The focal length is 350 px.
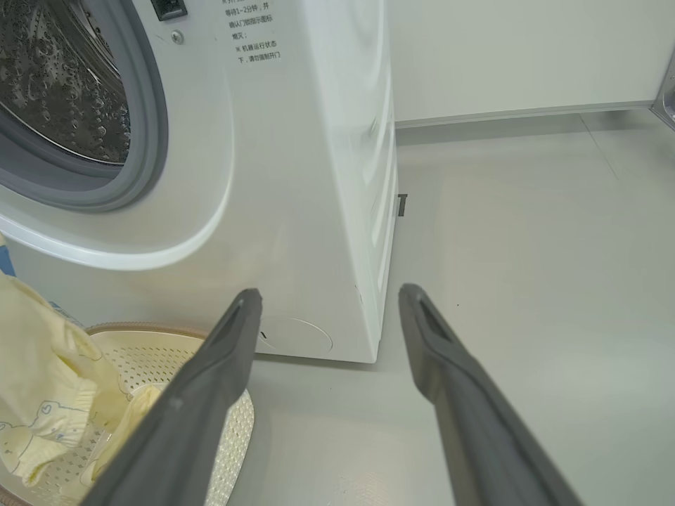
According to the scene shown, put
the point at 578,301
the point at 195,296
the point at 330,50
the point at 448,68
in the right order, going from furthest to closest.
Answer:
the point at 448,68 → the point at 578,301 → the point at 195,296 → the point at 330,50

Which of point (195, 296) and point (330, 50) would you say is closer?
point (330, 50)

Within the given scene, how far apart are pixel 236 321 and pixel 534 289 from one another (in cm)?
55.8

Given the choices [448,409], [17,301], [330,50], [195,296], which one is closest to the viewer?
[448,409]

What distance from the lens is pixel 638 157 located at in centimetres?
69.7

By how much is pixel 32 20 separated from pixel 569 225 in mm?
889

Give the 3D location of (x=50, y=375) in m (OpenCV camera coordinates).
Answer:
(-0.175, 0.075, 0.202)

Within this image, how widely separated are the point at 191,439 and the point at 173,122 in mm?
287

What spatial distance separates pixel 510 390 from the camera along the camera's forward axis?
44.2 cm

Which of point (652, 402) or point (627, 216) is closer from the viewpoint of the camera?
point (652, 402)

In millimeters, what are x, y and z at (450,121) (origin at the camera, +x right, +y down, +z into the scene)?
(262, -308, 803)

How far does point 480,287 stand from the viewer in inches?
22.12

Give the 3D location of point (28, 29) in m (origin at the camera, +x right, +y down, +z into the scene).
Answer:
(-0.416, -0.301, 0.430)

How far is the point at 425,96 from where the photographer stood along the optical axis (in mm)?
764

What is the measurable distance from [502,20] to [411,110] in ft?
0.78

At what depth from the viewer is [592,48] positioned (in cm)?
65.2

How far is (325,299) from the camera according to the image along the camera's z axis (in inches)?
15.05

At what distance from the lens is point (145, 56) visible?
248 millimetres

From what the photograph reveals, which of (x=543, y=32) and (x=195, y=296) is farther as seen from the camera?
(x=543, y=32)

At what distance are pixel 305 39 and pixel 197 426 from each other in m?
0.21

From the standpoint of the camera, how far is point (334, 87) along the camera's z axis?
0.788ft

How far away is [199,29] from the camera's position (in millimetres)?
224

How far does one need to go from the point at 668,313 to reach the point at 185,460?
2.073 feet
